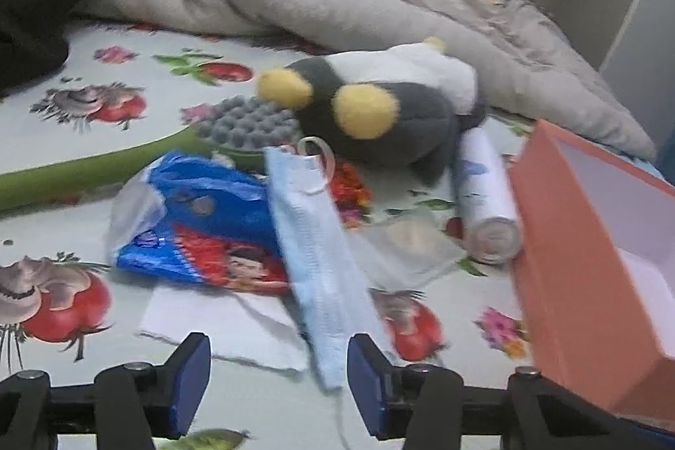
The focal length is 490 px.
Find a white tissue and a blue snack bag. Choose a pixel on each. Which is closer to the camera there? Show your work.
White tissue: at (230, 325), depth: about 32.0 cm
Blue snack bag: at (204, 227), depth: about 36.0 cm
Comparison: 32.0 < 36.0
Answer: white tissue
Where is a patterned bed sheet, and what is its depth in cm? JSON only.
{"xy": [35, 227], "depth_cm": 33.9}
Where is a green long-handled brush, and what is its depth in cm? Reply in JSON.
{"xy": [22, 195], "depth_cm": 33.9}
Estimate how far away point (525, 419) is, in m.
0.077
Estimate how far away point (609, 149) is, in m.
0.847
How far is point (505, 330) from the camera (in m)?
0.389
